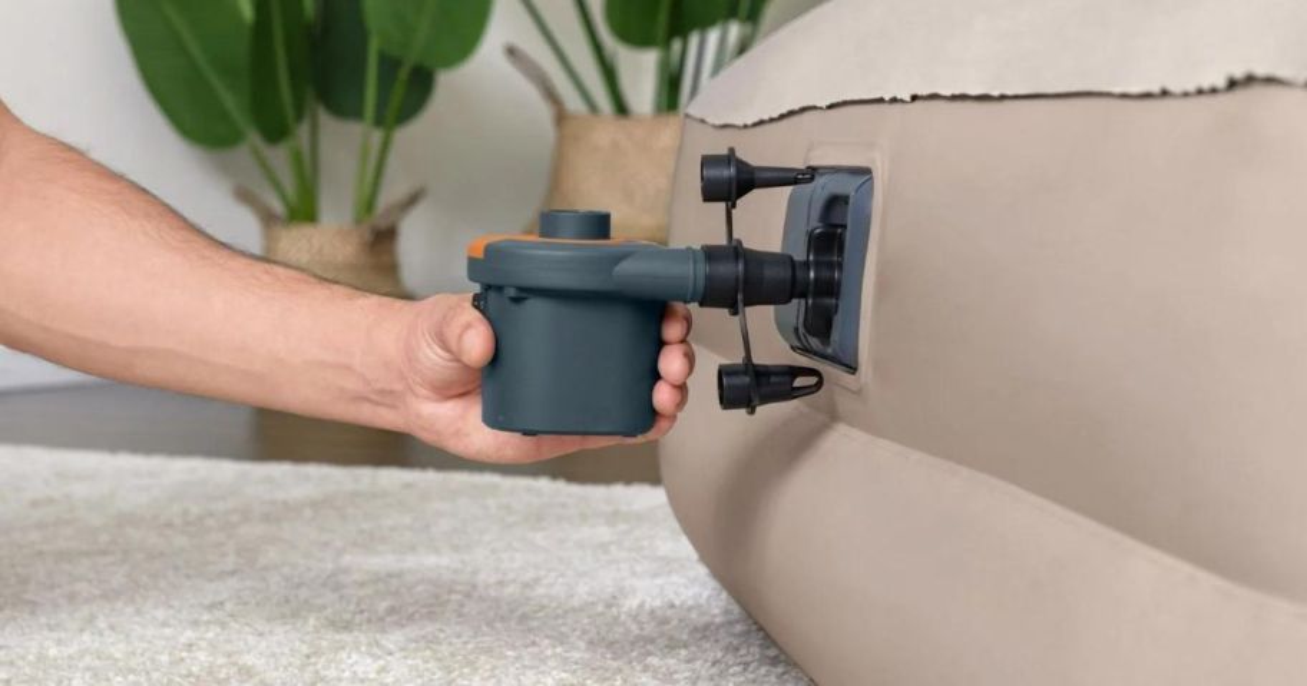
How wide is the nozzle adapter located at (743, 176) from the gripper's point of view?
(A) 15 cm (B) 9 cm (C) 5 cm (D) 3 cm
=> (D)
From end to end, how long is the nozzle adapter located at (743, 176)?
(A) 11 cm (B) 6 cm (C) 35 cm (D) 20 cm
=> (B)
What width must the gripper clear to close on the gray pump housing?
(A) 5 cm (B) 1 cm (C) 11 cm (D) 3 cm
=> (C)
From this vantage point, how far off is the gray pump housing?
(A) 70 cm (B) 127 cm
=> (B)
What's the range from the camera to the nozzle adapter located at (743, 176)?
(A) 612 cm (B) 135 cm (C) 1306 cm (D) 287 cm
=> (B)
